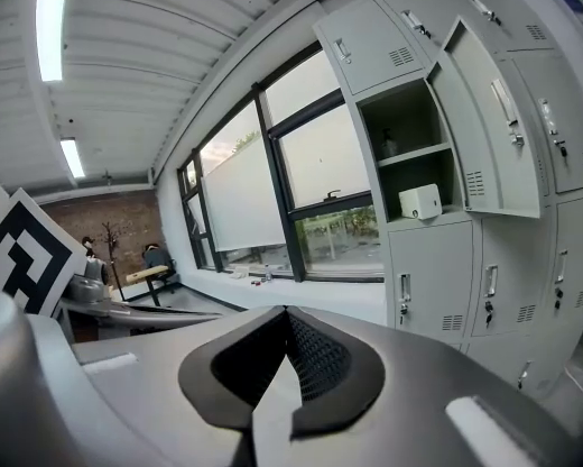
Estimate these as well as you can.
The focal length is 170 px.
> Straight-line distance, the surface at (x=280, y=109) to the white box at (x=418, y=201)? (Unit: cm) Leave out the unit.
158.5
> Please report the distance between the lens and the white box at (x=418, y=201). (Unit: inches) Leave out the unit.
16.3
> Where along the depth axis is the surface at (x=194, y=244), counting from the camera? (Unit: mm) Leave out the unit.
3324
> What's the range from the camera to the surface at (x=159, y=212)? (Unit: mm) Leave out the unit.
3672
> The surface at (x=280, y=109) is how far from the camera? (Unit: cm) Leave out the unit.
141.9
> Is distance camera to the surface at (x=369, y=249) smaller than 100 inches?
Yep
